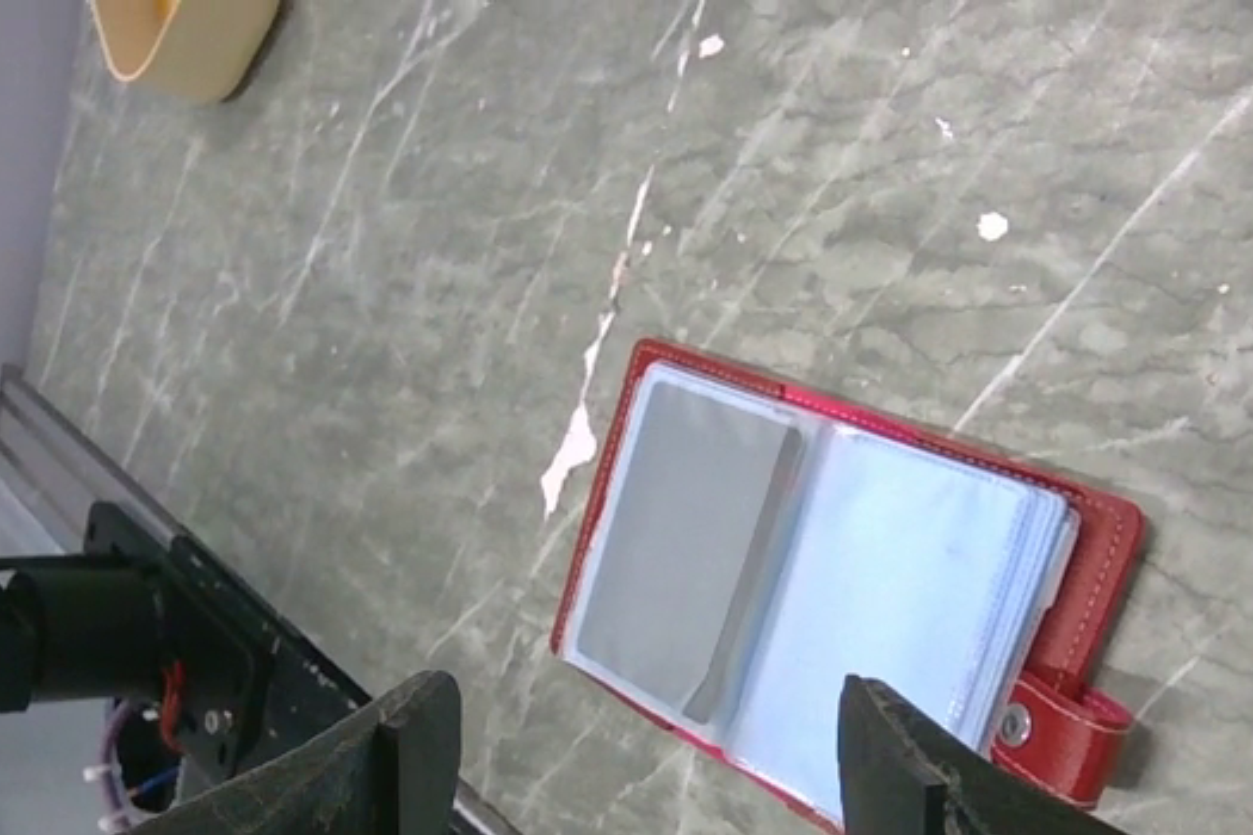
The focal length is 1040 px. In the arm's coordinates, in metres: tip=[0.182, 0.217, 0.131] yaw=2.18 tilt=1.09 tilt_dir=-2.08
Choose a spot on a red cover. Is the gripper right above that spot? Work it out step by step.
Red cover: pixel (1072, 728)
Where the gripper would land: (977, 670)
Gap right in the image ≈ 0.023 m
Gap up in the image ≈ -0.011 m
Image right, in the arm's axes = (cos(yaw), sin(yaw)) = (cos(2.18), sin(2.18)) = (-0.572, 0.820)
Image up, in the arm's axes = (-sin(yaw), cos(yaw)) = (-0.820, -0.572)
Move = gap right × image right + gap up × image up = 0.023 × (-0.572, 0.820) + (-0.011) × (-0.820, -0.572) = (-0.004, 0.025) m
New position = tip + move = (0.182, 0.217) + (-0.004, 0.025) = (0.178, 0.242) m
Distance to move = √((-0.004)² + 0.025²) = 0.025 m
Lined up (within 0.02 m)? 0.025 ≥ 0.02, so no
